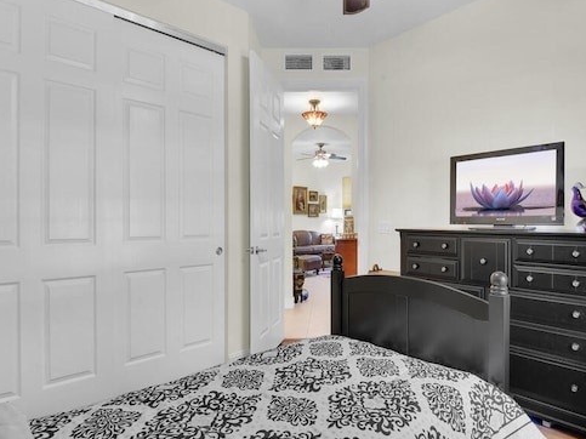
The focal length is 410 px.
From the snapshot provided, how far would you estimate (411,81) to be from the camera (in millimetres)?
3436

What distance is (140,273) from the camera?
272 centimetres

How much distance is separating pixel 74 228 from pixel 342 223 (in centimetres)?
829

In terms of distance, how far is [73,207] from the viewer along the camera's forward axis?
2447 millimetres

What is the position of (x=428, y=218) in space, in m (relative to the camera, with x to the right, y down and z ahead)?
(1.10, 0.00, 3.27)

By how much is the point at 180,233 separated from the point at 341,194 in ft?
25.6

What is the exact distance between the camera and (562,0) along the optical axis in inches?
99.9

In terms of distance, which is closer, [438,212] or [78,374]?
[78,374]

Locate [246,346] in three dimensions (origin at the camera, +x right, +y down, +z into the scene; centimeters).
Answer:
(-36, 100, 329)

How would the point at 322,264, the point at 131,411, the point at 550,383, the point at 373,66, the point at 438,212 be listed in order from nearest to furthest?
the point at 131,411 → the point at 550,383 → the point at 438,212 → the point at 373,66 → the point at 322,264

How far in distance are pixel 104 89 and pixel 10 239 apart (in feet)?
3.26

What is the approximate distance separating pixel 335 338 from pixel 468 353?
0.54 metres

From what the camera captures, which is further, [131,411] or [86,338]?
[86,338]

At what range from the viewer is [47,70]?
7.77 ft

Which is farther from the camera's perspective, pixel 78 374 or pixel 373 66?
pixel 373 66

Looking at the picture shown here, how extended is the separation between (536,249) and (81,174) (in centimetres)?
259

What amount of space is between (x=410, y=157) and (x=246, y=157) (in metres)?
1.36

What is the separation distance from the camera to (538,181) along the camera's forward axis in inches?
94.7

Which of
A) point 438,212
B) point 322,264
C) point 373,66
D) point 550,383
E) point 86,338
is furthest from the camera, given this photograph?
point 322,264

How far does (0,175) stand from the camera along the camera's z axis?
87.3 inches

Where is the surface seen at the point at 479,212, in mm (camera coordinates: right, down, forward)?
(1253, -44, 2681)

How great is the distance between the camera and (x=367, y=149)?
12.3 ft

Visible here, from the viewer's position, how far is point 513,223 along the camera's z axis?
97.6 inches
